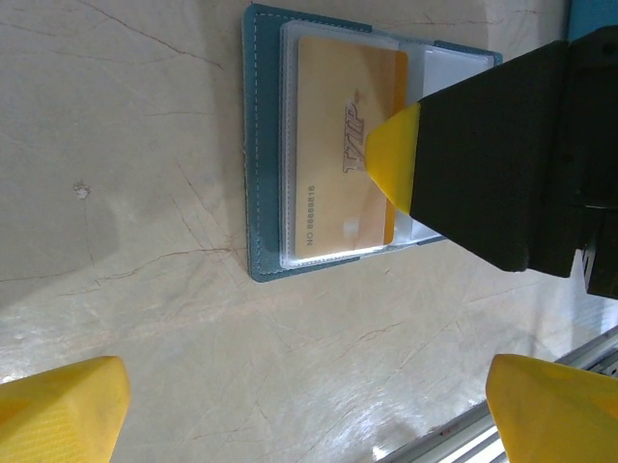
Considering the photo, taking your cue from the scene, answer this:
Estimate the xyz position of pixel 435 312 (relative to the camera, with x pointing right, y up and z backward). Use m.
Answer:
(0.084, -0.050, -0.239)

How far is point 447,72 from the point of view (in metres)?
0.18

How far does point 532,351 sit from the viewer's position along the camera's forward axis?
0.33 metres

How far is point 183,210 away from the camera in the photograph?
13.7 cm

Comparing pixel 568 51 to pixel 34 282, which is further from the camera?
pixel 34 282

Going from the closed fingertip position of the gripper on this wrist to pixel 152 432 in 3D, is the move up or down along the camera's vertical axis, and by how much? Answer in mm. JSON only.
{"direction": "down", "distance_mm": 44}

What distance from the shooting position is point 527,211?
0.328 ft

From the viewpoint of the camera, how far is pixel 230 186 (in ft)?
0.48

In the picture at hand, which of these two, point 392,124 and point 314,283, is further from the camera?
point 314,283

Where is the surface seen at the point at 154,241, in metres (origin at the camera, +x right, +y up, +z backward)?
(-0.053, -0.003, -0.133)

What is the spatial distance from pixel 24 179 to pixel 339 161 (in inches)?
4.27

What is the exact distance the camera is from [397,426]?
9.52 inches

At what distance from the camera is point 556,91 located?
9.4cm

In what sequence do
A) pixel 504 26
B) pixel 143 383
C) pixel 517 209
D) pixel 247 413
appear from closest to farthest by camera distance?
1. pixel 517 209
2. pixel 143 383
3. pixel 247 413
4. pixel 504 26

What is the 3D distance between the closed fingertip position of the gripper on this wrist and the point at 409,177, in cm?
6.8

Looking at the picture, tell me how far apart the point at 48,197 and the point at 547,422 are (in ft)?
0.46

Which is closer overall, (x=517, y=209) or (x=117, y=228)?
(x=517, y=209)

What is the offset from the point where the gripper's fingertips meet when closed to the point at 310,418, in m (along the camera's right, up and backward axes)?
(0.003, -0.061, -0.103)

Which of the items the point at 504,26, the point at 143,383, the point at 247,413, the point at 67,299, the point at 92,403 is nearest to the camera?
the point at 92,403

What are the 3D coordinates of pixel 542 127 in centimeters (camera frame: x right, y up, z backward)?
(6.0, 2.6, -9.4)

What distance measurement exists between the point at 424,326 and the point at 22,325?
0.664ft

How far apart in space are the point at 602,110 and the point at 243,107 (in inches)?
4.28

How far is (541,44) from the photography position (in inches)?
9.50

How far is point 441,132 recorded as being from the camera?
110 mm

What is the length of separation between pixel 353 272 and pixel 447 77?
0.11 m

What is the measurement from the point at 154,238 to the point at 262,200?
0.139ft

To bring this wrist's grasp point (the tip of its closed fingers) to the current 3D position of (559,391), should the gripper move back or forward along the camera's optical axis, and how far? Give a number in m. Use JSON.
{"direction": "back", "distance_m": 0.023}
